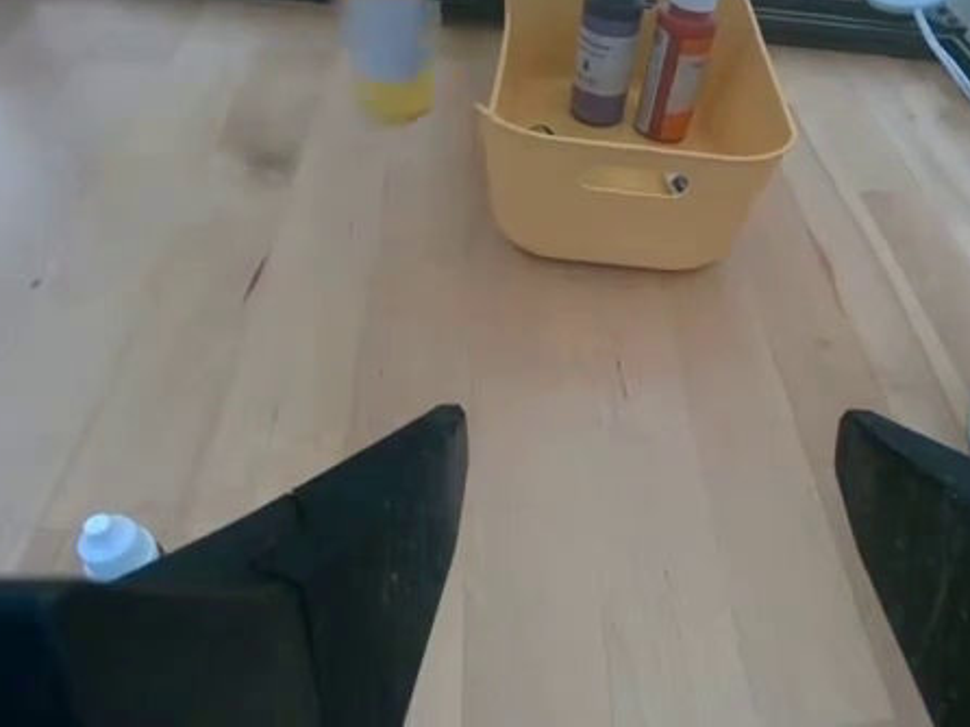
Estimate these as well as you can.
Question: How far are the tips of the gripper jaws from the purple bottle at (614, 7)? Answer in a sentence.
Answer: Distance is 31.8 cm.

